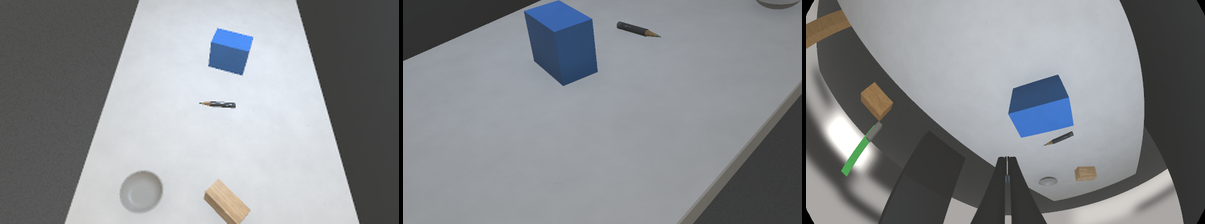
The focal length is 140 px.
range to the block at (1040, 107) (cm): 21.1
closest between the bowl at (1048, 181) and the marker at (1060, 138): marker
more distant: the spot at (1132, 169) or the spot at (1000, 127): spot at (1132, 169)
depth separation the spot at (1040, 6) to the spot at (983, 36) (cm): 4.8
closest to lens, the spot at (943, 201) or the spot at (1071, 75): spot at (1071, 75)
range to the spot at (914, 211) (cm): 92.3
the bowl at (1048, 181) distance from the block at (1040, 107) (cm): 49.5
